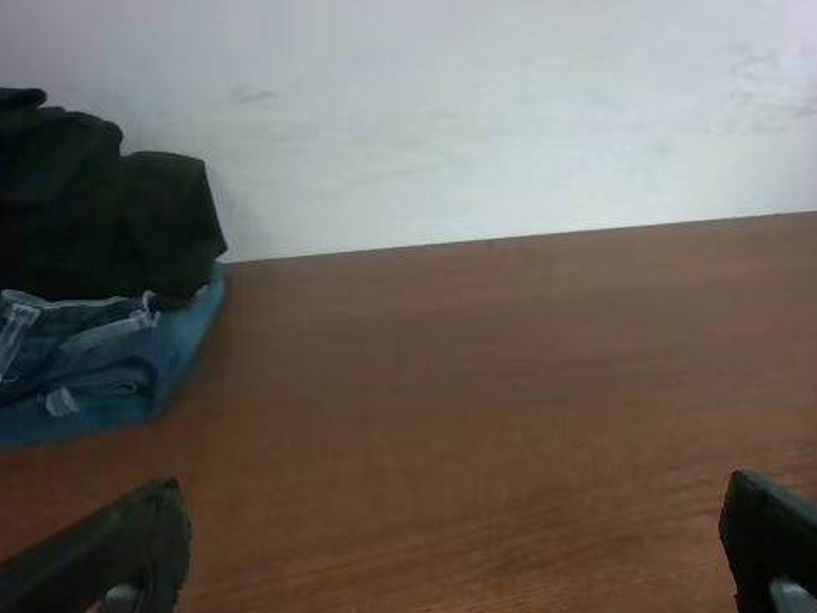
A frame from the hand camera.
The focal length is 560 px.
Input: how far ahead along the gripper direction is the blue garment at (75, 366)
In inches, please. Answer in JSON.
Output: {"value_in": 9.3}
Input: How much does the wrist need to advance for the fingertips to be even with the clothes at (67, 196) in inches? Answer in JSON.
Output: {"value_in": 10.6}
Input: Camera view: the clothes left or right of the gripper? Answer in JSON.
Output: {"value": "left"}
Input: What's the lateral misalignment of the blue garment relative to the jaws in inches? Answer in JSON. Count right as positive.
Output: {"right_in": -10.0}
